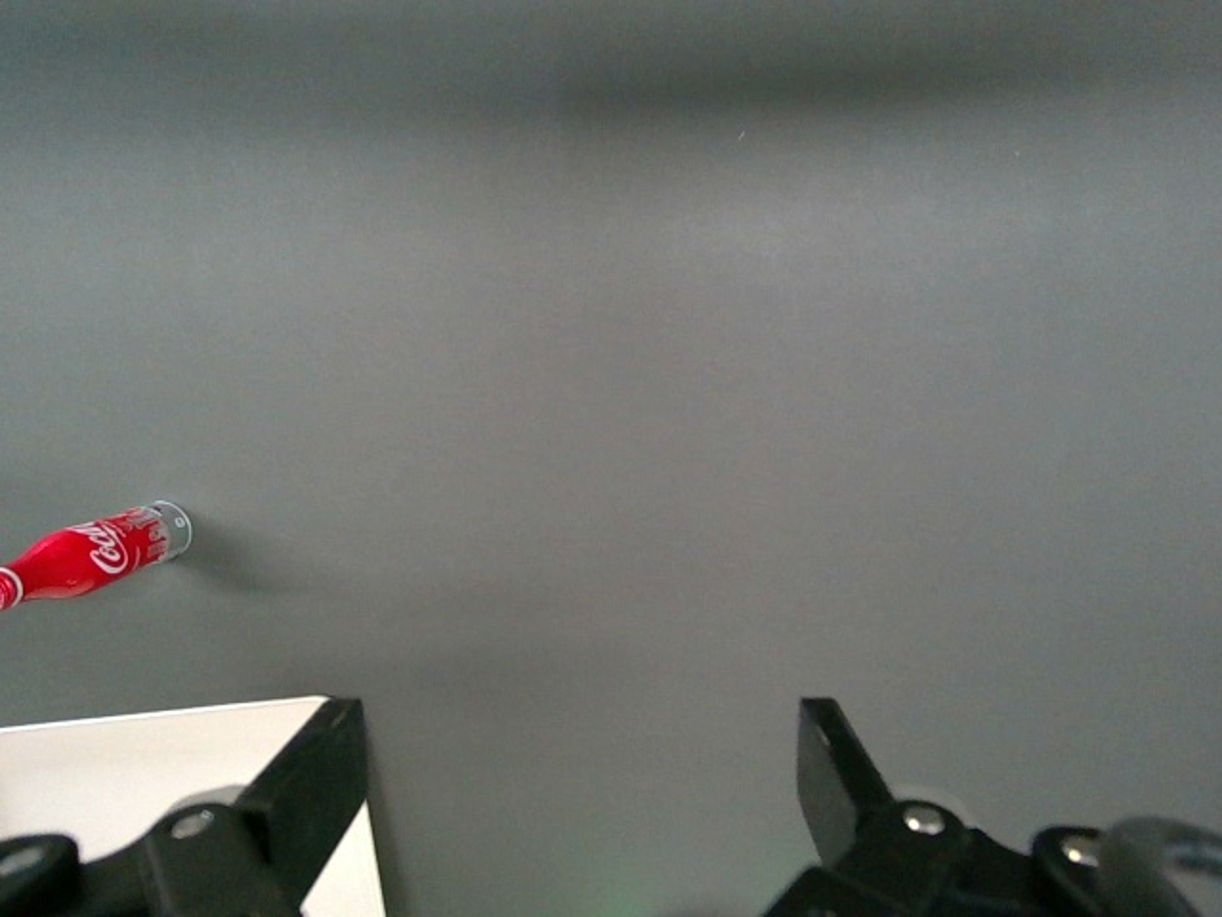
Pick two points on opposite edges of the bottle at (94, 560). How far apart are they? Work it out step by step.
Actual size ≈ 5.1 cm
Edge pixels: (83, 524), (102, 586)
Size in the image = √((102 − 83)² + (586 − 524)²) = 65 px
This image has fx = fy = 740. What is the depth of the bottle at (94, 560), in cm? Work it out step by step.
Distance from the camera = focal length × actual size ÷ size in the image = 740 × 5.1 ÷ 65 = 58.1 cm
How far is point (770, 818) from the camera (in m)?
0.672
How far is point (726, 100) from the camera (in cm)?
58.6
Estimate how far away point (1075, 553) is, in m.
0.629
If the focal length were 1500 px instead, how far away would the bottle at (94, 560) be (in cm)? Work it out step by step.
Distance from the camera = focal length × actual size ÷ size in the image = 1500 × 5.1 ÷ 65 = 117.7 cm
